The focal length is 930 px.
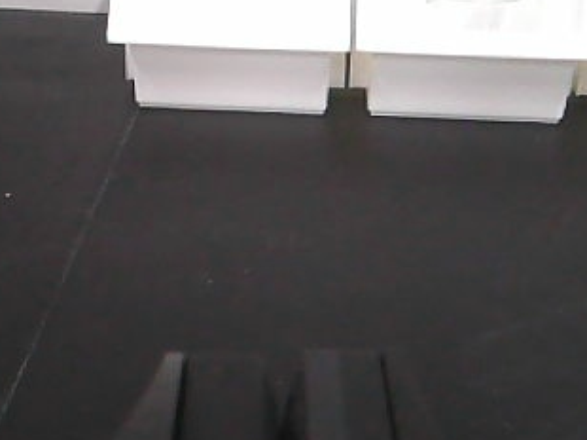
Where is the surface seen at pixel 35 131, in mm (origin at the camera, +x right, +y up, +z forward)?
(-164, 56, 589)

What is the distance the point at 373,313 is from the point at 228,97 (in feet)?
0.809

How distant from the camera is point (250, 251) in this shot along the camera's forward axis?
47.2cm

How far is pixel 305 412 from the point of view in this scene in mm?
99

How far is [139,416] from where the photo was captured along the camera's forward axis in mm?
97

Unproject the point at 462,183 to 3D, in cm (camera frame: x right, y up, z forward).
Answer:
(9.9, 2.2, 54.5)

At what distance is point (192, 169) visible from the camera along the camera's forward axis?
0.549 metres

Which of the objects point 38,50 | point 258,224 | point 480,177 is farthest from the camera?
point 38,50

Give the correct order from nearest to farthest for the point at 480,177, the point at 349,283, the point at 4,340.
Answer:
the point at 4,340 → the point at 349,283 → the point at 480,177

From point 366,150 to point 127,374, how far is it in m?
0.249

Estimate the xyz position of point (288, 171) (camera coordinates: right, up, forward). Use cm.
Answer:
(-0.3, 2.9, 55.1)

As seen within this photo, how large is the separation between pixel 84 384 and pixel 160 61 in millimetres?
286

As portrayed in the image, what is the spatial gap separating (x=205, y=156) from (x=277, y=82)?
0.085 meters

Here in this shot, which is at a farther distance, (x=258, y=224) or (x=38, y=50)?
(x=38, y=50)

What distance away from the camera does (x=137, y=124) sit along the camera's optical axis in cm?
60.5

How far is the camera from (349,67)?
64.2 cm

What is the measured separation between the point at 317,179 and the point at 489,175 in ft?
0.340

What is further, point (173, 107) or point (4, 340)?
point (173, 107)

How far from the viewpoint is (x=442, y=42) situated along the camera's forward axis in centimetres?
58.8

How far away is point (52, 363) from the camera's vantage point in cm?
39.2

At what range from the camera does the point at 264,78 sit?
0.617 meters

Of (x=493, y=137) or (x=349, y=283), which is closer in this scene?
(x=349, y=283)

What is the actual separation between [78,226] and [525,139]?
11.47 inches
